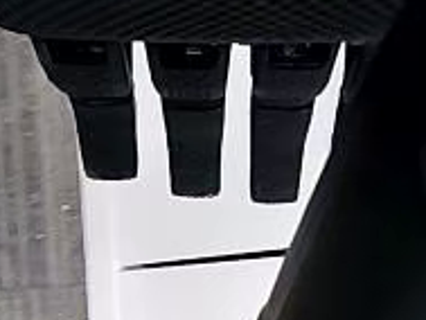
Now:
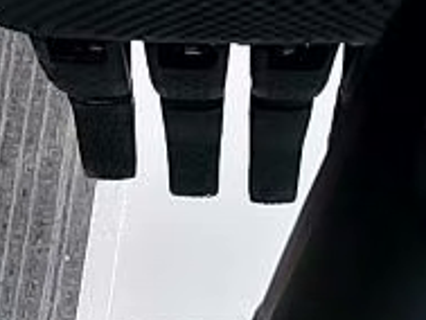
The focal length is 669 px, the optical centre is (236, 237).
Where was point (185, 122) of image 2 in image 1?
on the gripper
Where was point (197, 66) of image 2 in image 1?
on the gripper
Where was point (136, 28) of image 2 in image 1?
on the gripper
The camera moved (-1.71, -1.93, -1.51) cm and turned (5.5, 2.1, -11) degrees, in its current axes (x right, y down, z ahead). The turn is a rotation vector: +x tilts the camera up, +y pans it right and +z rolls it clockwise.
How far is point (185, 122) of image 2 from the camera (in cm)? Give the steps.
Same point in image 1: it moves with the camera, so can't triangulate
Estimated depth: about 15.5 cm
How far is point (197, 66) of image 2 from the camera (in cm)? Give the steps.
Same point in image 1: it moves with the camera, so can't triangulate
Estimated depth: about 13.0 cm
